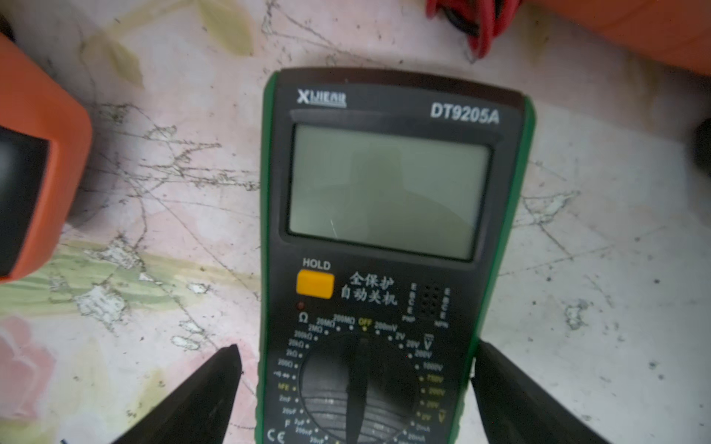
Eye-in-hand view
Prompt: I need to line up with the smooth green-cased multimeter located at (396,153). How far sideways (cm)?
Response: 1.3 centimeters to the right

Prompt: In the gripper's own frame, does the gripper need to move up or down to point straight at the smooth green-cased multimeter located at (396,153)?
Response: up

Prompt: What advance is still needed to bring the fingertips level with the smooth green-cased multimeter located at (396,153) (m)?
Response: 0.015 meters

